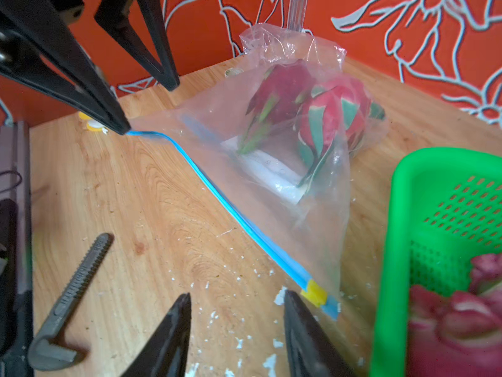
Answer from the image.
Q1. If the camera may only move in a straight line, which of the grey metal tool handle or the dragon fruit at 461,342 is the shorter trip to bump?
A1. The dragon fruit.

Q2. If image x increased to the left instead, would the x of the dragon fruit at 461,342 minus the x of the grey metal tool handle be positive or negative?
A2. Negative.

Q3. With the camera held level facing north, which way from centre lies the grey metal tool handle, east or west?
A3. West.

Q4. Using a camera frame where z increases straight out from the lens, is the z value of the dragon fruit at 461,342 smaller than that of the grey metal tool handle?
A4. Yes.

